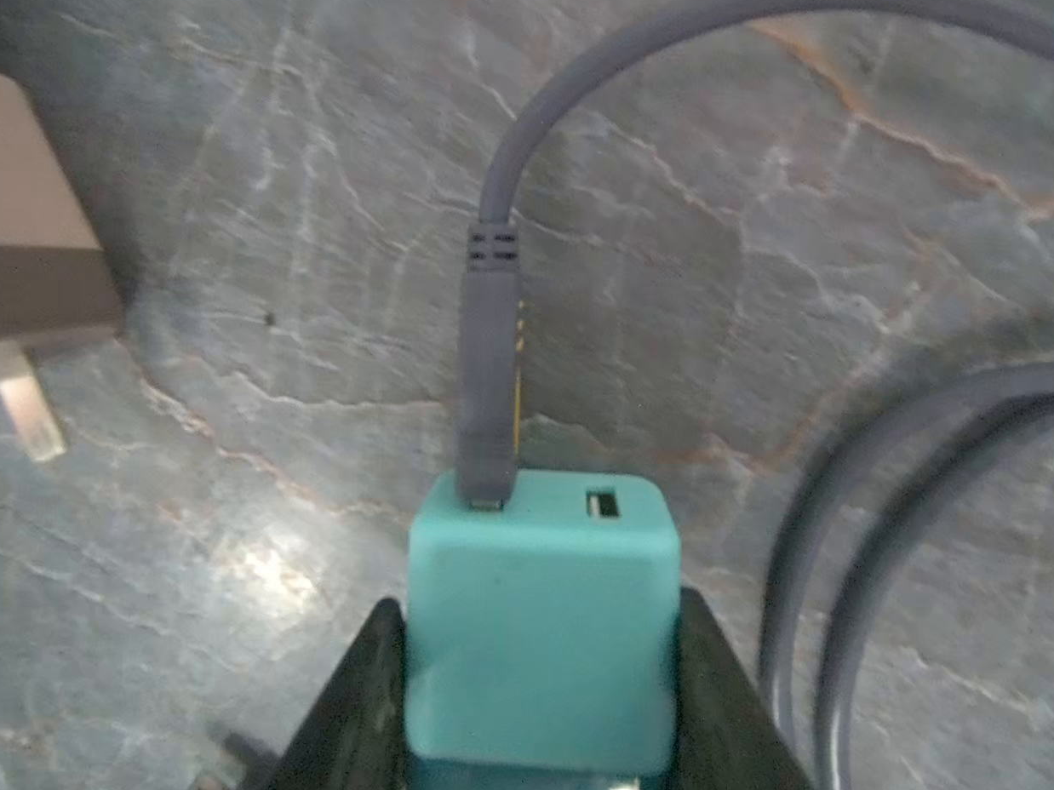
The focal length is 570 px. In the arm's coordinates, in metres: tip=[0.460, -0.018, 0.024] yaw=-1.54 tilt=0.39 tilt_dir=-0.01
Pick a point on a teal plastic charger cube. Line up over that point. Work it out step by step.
Teal plastic charger cube: at (544, 613)
Spot straight below the gripper: (530, 635)
Error right in the picture: about 0.001 m
Error up in the picture: about 0.012 m
Picture right, in the arm's axes = (cos(yaw), sin(yaw)) = (cos(-1.54), sin(-1.54)) = (0.031, -1.000)
Picture up, in the arm's axes = (-sin(yaw), cos(yaw)) = (1.000, 0.031)
Move = error right * picture right + error up * picture up = 0.001 * (0.031, -1.000) + 0.012 * (1.000, 0.031) = (0.012, -0.001) m
Target = tip + move = (0.460, -0.018) + (0.012, -0.001) = (0.472, -0.019) m
Distance to move = sqrt(0.012^2 + (-0.001)^2) = 0.012 m
Lined up before the move (within 0.02 m)? 0.012 < 0.02, so yes
